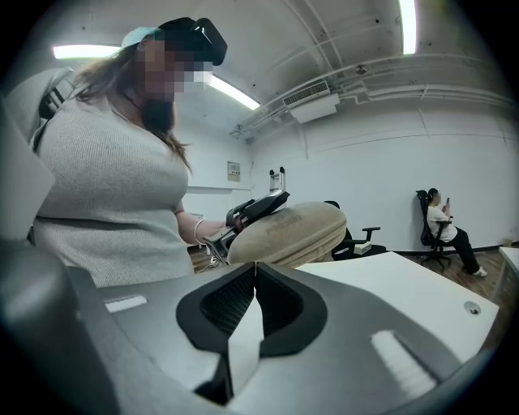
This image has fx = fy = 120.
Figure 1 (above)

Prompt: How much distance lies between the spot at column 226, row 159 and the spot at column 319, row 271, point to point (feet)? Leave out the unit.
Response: 9.8

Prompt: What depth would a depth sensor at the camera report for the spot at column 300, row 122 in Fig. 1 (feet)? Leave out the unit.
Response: 7.3

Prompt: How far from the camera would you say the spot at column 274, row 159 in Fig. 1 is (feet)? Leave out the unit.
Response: 9.6

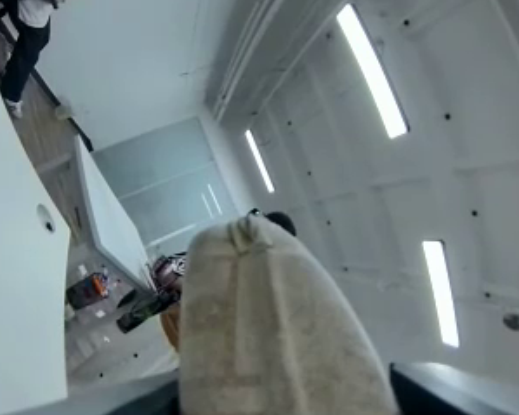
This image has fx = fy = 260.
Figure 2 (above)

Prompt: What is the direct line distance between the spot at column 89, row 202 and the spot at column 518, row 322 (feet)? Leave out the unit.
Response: 8.3

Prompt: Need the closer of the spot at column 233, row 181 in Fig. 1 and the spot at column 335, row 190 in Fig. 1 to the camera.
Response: spot at column 335, row 190 in Fig. 1

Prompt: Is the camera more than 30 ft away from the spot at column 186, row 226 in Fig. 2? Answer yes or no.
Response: no

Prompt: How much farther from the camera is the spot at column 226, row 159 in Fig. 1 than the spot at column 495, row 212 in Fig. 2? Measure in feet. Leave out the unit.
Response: 3.6

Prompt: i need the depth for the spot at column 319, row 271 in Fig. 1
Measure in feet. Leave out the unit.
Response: 1.4

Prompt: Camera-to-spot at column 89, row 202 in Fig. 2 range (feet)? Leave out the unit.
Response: 2.8

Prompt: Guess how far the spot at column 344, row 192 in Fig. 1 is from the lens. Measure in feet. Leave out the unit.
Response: 6.2

